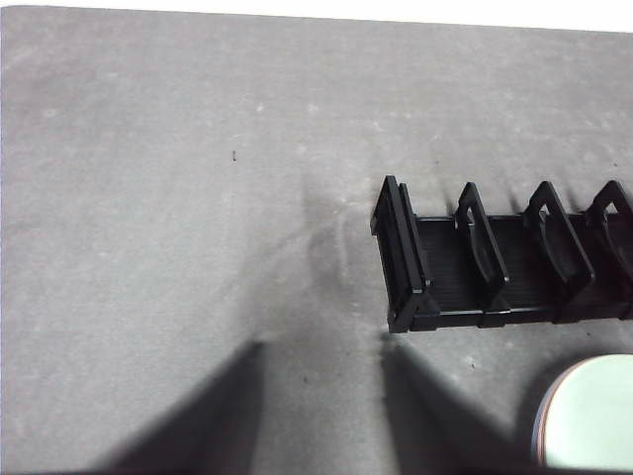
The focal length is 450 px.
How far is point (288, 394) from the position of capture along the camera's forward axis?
36.5 centimetres

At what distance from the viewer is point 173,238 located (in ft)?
1.437

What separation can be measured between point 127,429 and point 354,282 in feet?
0.731

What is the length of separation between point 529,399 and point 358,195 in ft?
0.827

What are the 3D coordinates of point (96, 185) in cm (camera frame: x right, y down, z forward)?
(-23.5, -5.4, 46.6)

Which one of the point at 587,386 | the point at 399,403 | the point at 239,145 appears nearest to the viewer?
the point at 399,403

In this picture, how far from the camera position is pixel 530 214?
17.80 inches

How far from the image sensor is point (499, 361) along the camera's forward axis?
0.397 m

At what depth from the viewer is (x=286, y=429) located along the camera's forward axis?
0.350 meters

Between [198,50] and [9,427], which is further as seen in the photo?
[198,50]

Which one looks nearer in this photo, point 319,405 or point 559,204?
point 319,405

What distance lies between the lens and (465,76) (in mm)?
626

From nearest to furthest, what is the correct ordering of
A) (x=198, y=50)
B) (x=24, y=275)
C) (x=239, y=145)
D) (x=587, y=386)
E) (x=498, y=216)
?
(x=587, y=386)
(x=24, y=275)
(x=498, y=216)
(x=239, y=145)
(x=198, y=50)

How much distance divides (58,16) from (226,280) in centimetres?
49.3

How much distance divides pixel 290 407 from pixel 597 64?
66.3cm

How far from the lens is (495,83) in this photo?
62.3 centimetres

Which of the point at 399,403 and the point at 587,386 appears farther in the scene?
the point at 587,386

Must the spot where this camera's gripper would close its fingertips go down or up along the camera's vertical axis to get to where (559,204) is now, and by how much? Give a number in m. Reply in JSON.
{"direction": "up", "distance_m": 0.059}

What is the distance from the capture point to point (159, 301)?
40.1 cm

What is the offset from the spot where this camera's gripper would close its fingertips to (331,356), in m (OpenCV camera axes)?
(0.006, 0.072, 0.262)

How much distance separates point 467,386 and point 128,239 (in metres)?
0.337

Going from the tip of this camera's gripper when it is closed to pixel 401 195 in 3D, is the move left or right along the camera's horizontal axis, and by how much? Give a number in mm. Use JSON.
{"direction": "right", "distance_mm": 67}

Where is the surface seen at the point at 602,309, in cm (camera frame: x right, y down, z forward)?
(25.5, 6.5, 41.3)

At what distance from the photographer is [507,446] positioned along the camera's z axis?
7.1 centimetres

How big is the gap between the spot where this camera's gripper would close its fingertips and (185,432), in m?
0.053

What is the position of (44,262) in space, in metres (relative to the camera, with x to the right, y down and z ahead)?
(-0.255, 0.022, 0.412)

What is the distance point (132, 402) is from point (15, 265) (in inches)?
6.89
